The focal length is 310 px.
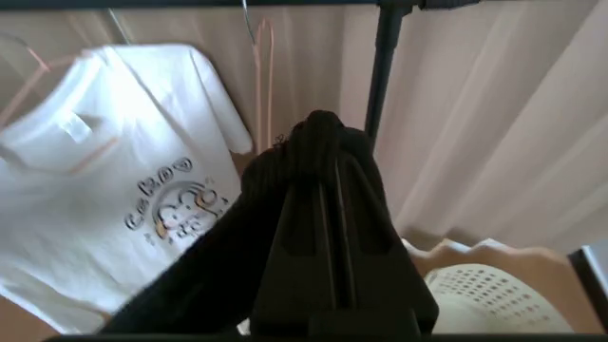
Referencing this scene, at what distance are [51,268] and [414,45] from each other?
709 mm

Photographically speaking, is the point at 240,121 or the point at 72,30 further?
the point at 240,121

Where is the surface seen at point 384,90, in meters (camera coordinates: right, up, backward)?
(0.095, 0.092, -0.358)

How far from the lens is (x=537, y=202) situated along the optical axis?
100.8cm

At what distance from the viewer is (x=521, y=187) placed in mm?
934

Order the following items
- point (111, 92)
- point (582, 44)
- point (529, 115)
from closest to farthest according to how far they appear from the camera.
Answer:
1. point (111, 92)
2. point (582, 44)
3. point (529, 115)

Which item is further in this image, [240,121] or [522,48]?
[240,121]

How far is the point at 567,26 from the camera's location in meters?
0.50

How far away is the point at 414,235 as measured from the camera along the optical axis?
1.27 m

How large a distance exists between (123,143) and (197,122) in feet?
0.48

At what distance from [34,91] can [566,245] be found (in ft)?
5.60

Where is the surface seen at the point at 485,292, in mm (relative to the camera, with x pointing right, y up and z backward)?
(654, -432, -1094)

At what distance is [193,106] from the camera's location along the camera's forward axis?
1.917 ft

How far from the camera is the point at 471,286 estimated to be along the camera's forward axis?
1.11 m

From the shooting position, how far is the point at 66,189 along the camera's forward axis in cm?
44.8

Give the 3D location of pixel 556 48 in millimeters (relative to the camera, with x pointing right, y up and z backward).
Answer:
(443, 212, -536)

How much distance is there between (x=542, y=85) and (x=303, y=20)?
481mm

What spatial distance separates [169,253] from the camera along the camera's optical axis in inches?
28.20

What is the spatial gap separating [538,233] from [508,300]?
1.116ft

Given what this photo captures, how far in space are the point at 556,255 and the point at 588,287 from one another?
0.497ft

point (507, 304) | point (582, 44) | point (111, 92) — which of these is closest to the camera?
point (111, 92)

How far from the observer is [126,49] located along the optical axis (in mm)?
447

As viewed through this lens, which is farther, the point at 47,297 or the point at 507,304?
the point at 507,304
